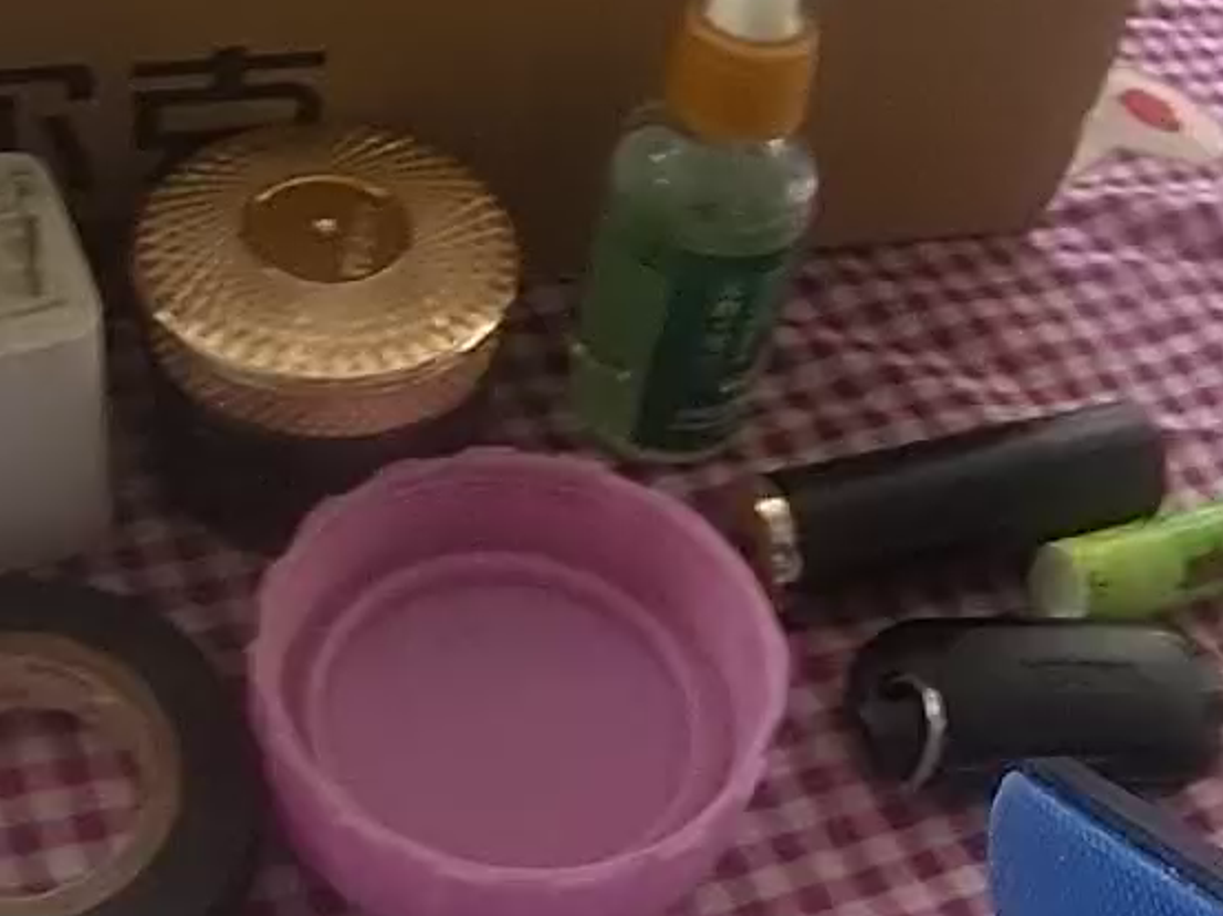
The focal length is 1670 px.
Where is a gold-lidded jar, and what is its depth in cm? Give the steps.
Location: (328, 293)
Edge pixels: (154, 355), (512, 294)
Apparent span = sqrt((512 - 154)^2 + (355 - 294)^2) = 363 px
Physical span: about 5.1 cm
Distance from the camera = focal length * physical span / apparent span = 1670 * 5.1 / 363 = 23.5 cm
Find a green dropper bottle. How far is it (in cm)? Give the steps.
Location: (711, 226)
Edge pixels: (610, 156), (816, 199)
Apparent span = sqrt((816 - 610)^2 + (199 - 156)^2) = 210 px
Physical span: about 3.1 cm
Distance from the camera = focal length * physical span / apparent span = 1670 * 3.1 / 210 = 24.7 cm
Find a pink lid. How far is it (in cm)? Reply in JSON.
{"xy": [518, 700], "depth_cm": 23.1}
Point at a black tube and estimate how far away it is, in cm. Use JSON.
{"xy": [963, 496], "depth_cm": 24.7}
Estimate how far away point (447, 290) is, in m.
0.233
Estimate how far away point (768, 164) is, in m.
0.235
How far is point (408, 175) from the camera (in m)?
0.248
